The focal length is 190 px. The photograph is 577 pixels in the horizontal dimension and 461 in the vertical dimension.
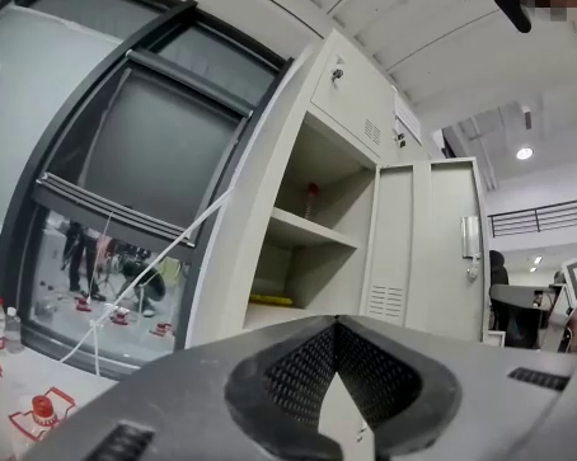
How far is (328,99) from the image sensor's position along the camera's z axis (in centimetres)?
40.7

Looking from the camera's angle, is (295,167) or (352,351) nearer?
(352,351)

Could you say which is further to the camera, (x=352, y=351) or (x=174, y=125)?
(x=174, y=125)

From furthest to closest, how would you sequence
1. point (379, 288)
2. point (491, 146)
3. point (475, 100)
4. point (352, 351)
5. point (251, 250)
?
point (491, 146) → point (475, 100) → point (379, 288) → point (251, 250) → point (352, 351)

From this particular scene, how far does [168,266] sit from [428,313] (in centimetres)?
132.5

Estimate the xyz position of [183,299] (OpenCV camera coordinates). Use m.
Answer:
(-0.484, 0.310, 0.843)

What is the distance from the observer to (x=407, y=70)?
120.2cm

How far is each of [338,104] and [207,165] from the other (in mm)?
906

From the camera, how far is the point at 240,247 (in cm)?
29.1

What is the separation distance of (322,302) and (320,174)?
0.409 m

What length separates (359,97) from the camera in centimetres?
47.3

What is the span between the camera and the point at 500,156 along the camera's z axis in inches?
127.81

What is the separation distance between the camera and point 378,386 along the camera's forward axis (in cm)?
6.6

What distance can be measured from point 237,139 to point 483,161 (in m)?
6.730

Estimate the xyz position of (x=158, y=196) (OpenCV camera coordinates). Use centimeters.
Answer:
(-71.3, -17.2, 98.4)

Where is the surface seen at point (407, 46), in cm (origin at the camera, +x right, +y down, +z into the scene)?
(90.8, -157.7, 99.3)

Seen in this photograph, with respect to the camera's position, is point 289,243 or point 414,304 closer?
point 414,304

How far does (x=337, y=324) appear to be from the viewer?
10.3 centimetres

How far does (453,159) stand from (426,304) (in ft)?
1.149

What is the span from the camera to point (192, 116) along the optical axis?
1043 millimetres

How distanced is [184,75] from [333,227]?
3.946ft

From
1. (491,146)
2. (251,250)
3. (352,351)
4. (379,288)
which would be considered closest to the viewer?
(352,351)

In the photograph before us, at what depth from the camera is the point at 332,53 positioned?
1.448ft
